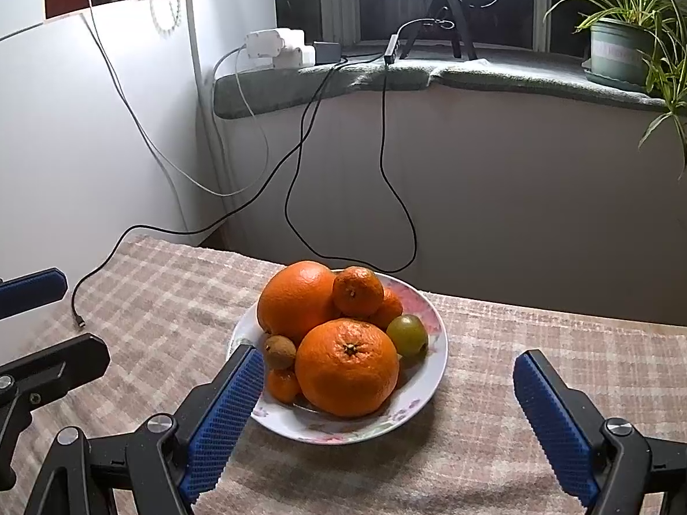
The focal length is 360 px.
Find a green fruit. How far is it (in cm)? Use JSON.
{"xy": [407, 333], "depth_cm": 26.4}
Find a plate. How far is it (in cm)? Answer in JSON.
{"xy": [298, 424], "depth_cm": 22.1}
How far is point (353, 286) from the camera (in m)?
0.261
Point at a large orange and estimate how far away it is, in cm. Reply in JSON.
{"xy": [347, 366], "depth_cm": 22.2}
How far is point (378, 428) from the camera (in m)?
0.214
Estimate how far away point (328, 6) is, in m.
1.049
